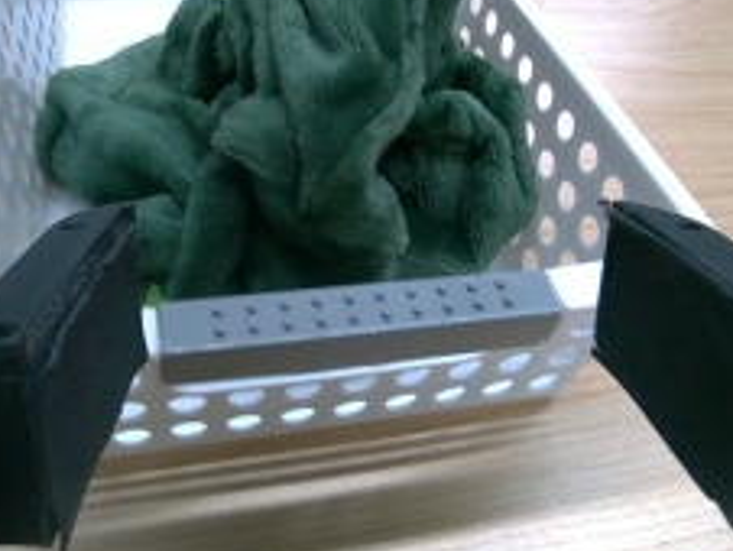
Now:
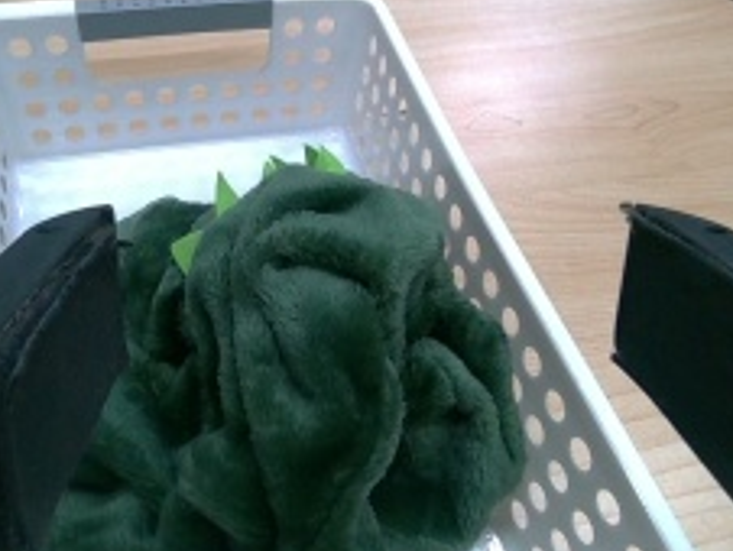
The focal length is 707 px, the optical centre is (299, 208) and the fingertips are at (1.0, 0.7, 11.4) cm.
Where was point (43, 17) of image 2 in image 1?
out of view
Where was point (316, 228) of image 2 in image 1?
out of view
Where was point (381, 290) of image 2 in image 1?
out of view
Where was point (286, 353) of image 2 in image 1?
[316, 14]
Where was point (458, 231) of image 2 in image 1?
[478, 13]
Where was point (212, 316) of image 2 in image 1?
[250, 10]
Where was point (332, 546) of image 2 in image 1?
[352, 170]
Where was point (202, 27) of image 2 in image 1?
out of view
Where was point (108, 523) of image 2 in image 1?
[143, 206]
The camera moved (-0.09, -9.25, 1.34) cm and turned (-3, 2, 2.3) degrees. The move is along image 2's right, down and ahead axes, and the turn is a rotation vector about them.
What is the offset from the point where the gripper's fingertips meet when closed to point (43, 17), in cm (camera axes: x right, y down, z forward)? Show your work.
In image 1: out of view, so can't triangulate
Estimated depth ≈ 27.2 cm
Right of the camera = (x - centre x) * depth / focal length = (43 - 299) * 27.2 / 707 = -9.8 cm
Down from the camera = (y - centre y) * depth / focal length = (17 - 208) * 27.2 / 707 = -7.3 cm
Offset = (right, down, depth) - fingertips = (-9.8, -7.3, 27.2) - (1.0, 0.7, 11.4) = (-10.8, -8.0, 15.8) cm
If I closed now, would that point be between the fingertips? no
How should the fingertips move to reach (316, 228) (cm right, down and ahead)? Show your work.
In image 1: out of view, so can't triangulate
Estimated depth ≈ 17.4 cm
Right of the camera = (x - centre x) * depth / focal length = (316 - 299) * 17.4 / 707 = 0.4 cm
Down from the camera = (y - centre y) * depth / focal length = (228 - 208) * 17.4 / 707 = 0.5 cm
Offset = (right, down, depth) - fingertips = (0.4, 0.5, 17.4) - (1.0, 0.7, 11.4) = (-0.6, -0.2, 6.0) cm
If I closed now, would that point be between the fingertips? no
